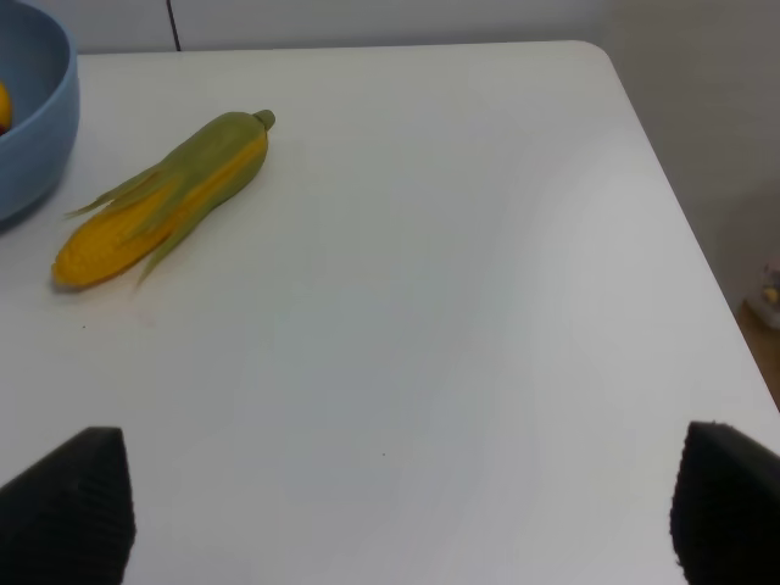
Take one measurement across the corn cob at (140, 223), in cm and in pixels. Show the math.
Physical size ~ 17.2 cm
Endpoints: (53, 281), (268, 140)
Size in pixels = sqrt((268 - 53)**2 + (281 - 140)**2) = 257 px
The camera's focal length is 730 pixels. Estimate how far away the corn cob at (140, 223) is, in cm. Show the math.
Distance from the camera = focal length * physical size / size in pixels = 730 * 17.2 / 257 = 48.9 cm
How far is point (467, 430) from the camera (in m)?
0.423
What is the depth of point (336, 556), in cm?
37.7
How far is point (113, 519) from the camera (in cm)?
11.1
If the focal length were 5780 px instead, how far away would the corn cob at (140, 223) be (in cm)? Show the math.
Distance from the camera = focal length * physical size / size in pixels = 5780 * 17.2 / 257 = 386.8 cm
